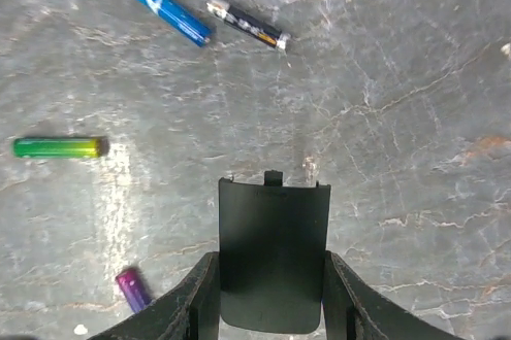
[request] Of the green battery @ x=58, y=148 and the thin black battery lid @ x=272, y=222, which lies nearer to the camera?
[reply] the thin black battery lid
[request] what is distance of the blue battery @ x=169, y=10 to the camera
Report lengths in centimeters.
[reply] about 19cm
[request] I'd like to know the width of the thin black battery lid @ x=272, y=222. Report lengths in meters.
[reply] about 0.04m
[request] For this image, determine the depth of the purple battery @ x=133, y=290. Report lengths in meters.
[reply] about 0.23m
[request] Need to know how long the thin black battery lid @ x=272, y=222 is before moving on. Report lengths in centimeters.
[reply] about 6cm
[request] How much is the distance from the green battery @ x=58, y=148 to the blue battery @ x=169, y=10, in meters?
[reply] about 0.09m
